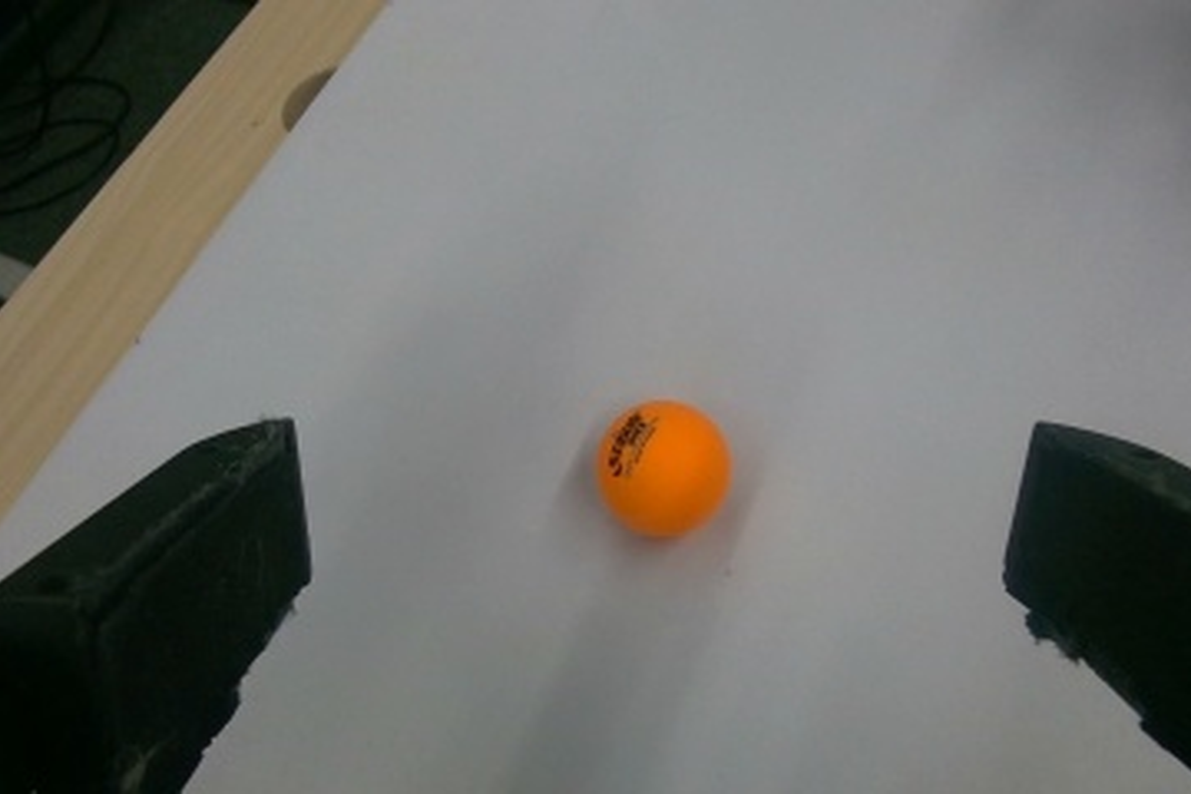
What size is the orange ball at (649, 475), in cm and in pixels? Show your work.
Physical size ~ 3.9 cm
Opposite edges: (604, 498), (722, 439)
Apparent size = sqrt((722 - 604)**2 + (498 - 439)**2) = 132 px
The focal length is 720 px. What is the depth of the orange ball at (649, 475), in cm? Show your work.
Depth = focal length * physical size / apparent size = 720 * 3.9 / 132 = 21.3 cm
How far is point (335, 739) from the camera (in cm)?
22.4
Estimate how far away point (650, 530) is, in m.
0.211
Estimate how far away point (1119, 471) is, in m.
0.073
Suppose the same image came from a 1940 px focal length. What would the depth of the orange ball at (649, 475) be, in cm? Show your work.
Depth = focal length * physical size / apparent size = 1940 * 3.9 / 132 = 57.3 cm
